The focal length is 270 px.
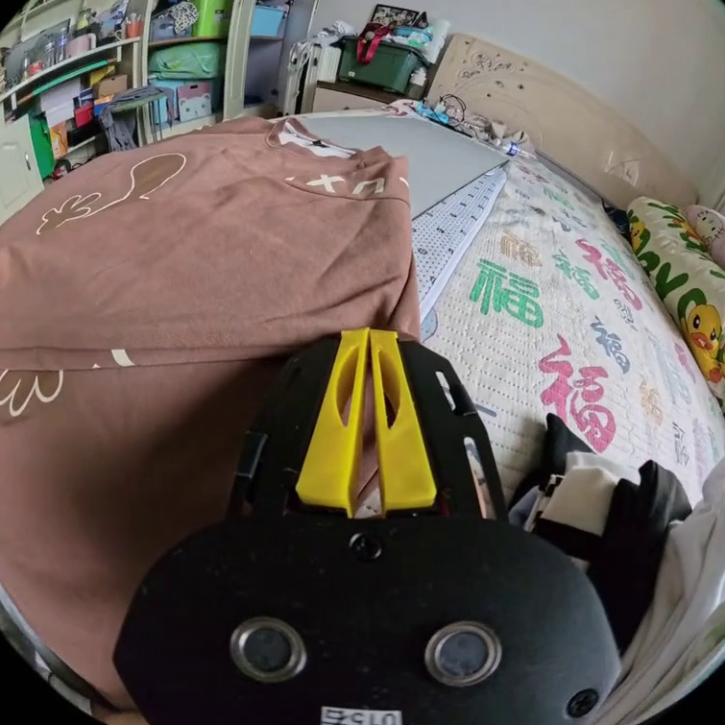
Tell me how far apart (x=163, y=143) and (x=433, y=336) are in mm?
553

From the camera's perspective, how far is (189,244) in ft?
0.61

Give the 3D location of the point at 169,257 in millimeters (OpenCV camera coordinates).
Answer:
(-154, -79, 172)

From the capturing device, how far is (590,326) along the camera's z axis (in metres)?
0.29

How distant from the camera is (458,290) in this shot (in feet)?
0.86

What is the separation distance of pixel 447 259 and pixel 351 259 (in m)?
0.13

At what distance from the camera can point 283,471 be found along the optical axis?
0.07 metres

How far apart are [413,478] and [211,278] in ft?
0.61

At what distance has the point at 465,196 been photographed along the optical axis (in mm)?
400

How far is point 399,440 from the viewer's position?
0.243ft

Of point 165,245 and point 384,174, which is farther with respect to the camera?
point 384,174

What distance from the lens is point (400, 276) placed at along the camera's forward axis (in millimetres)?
204

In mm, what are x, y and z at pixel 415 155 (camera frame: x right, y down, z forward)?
(115, -453, 478)

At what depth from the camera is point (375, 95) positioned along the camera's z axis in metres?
1.08

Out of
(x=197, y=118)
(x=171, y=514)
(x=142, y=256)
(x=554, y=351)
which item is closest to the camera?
(x=171, y=514)

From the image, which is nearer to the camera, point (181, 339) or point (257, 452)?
point (257, 452)

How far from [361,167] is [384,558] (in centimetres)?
41.5

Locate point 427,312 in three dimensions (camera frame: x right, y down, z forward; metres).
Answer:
(0.057, -0.043, 0.230)

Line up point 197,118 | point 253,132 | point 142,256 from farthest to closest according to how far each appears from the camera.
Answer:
1. point 197,118
2. point 253,132
3. point 142,256

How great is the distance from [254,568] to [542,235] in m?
0.58

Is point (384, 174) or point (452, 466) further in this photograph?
point (384, 174)

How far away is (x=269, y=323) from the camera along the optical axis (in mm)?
158

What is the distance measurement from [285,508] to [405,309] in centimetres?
15.6
